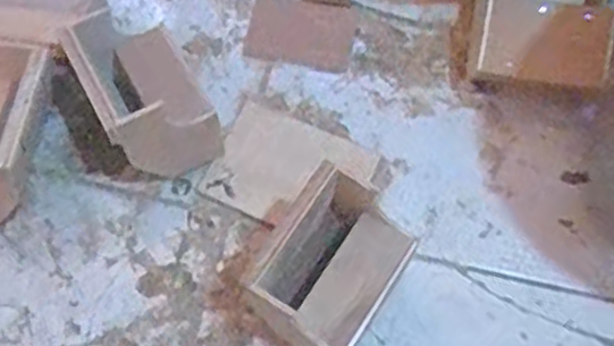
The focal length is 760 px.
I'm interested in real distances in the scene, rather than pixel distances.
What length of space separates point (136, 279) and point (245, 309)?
0.084 meters

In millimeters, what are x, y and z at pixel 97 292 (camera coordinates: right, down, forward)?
(-154, 88, 551)

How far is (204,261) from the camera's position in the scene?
1.859 feet

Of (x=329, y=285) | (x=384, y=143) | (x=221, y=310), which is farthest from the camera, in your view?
(x=384, y=143)

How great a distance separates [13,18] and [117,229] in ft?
0.610

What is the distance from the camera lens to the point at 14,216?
568 mm

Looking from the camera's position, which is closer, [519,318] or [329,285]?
[329,285]

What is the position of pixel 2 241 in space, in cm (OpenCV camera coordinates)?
(-23.0, 5.2, 56.2)

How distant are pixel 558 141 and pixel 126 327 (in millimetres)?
365

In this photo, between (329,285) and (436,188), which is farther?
(436,188)

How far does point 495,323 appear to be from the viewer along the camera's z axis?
55.6 cm

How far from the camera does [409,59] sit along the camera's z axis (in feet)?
2.142

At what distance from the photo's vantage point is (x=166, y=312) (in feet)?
1.801

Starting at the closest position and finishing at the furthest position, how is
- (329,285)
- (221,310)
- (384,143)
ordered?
1. (329,285)
2. (221,310)
3. (384,143)

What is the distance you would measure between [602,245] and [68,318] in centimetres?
40.1

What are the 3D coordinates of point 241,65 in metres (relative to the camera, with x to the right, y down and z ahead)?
(-0.056, -0.092, 0.642)

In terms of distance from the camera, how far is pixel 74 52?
0.524 metres

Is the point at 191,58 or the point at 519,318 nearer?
the point at 519,318

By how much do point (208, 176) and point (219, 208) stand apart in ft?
0.086

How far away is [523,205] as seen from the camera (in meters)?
0.601

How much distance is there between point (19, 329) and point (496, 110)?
1.334 ft

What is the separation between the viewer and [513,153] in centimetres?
61.6

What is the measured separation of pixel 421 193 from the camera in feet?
1.969
